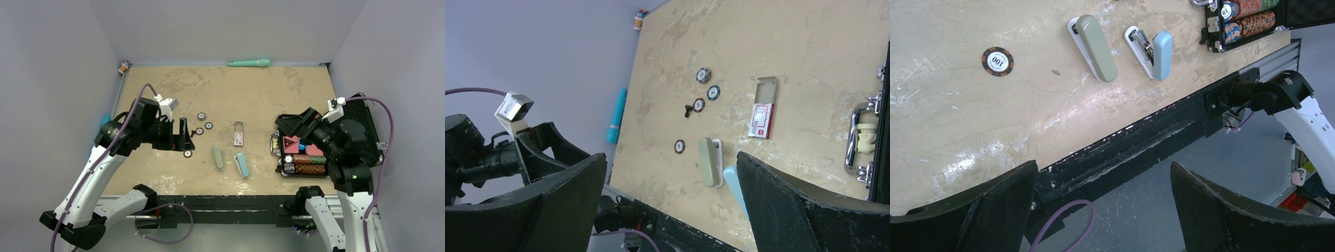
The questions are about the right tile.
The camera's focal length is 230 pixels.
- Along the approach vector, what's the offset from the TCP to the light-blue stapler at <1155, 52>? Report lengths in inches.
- The light-blue stapler at <1155, 52> is 9.6in ahead.
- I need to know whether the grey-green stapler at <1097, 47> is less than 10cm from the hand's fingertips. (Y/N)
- N
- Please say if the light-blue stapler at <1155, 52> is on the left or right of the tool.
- Right, as far as I can tell.
